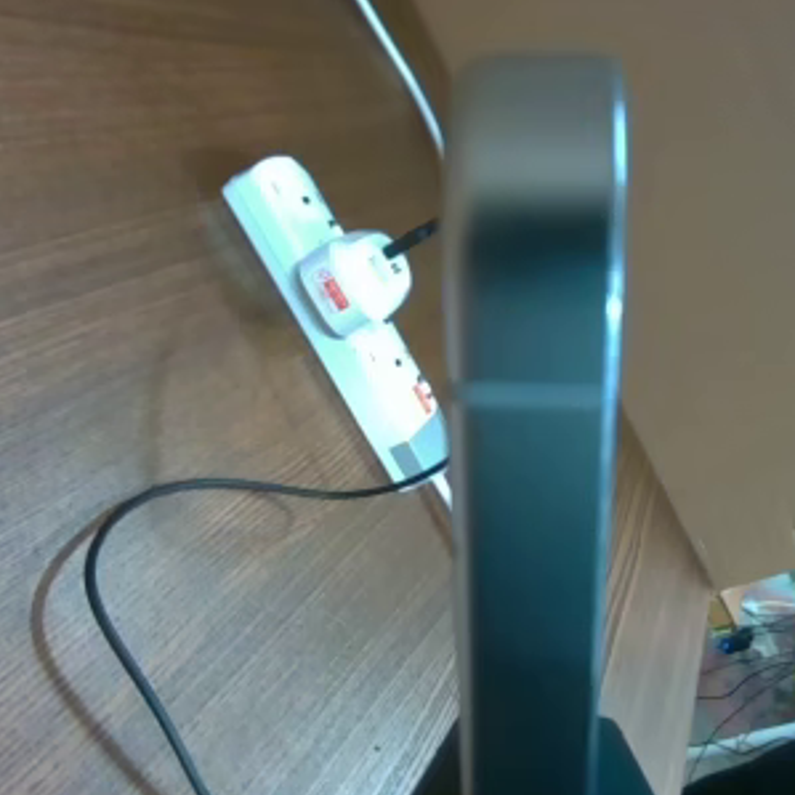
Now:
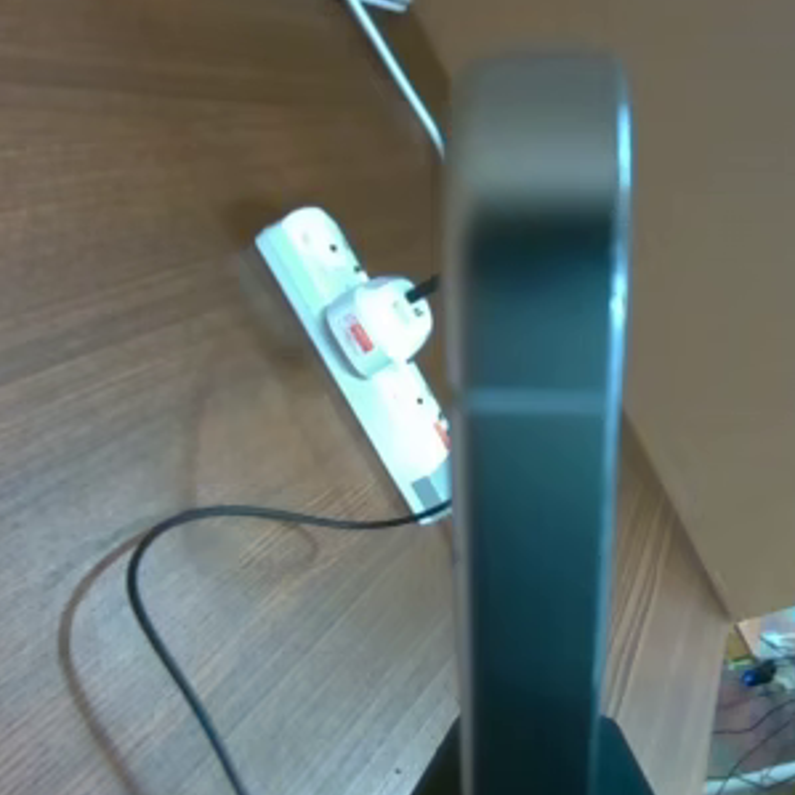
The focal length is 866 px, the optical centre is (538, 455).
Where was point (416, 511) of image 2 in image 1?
[395, 479]
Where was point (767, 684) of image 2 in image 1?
[744, 651]
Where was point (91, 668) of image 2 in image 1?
[53, 640]
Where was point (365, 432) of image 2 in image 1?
[341, 394]
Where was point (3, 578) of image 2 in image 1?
out of view
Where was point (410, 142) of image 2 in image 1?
[387, 90]
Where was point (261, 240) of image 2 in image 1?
[229, 190]
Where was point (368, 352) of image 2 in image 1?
[343, 310]
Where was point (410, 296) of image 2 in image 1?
[388, 251]
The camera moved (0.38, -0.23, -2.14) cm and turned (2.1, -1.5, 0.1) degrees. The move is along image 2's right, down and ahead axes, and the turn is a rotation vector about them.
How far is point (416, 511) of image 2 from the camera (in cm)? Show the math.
Same point in image 1: (395, 479)
Lens distortion: small
With the camera's turn undone = (395, 479) rotated by (-2.1, 1.5, -0.1) degrees = (418, 511)
Parallax in x = 418 - 416 = 2 px, too small to triangulate
Depth by eye ≈ 54.7 cm
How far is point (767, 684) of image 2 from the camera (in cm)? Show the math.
Same point in image 1: (744, 651)
Lens distortion: small
With the camera's turn undone = (744, 651) rotated by (-2.1, 1.5, -0.1) degrees = (770, 686)
Parallax in x = 770 - 767 = 3 px, too small to triangulate
Depth by eye ≈ 260.0 cm
